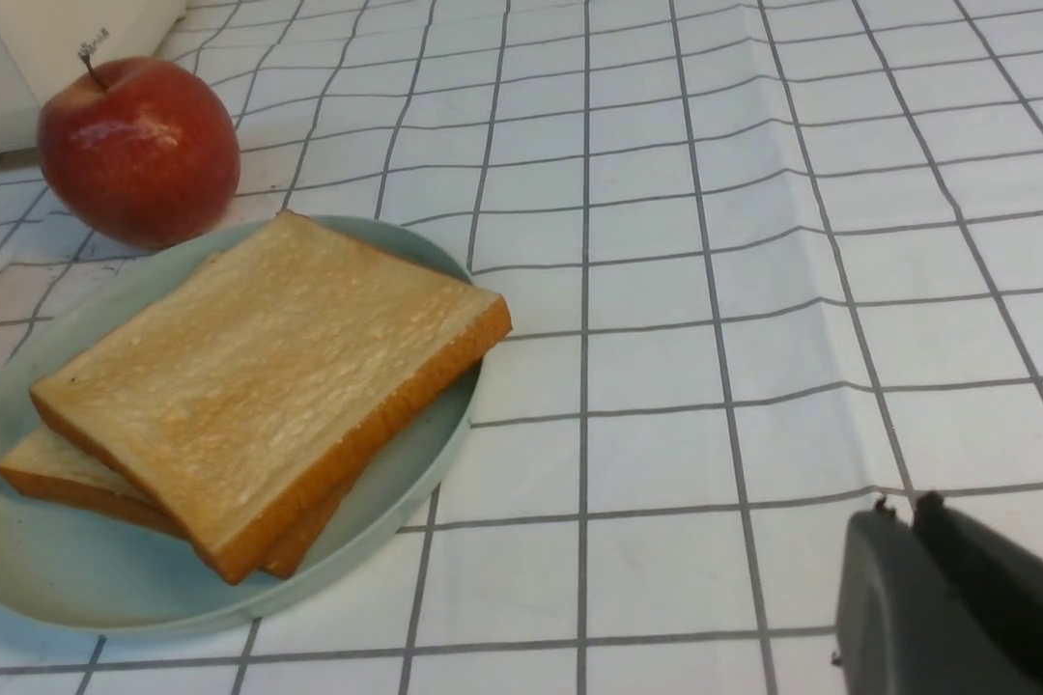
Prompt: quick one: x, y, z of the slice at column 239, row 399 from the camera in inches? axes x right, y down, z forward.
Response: (-3.8, 0.4, 10.5)

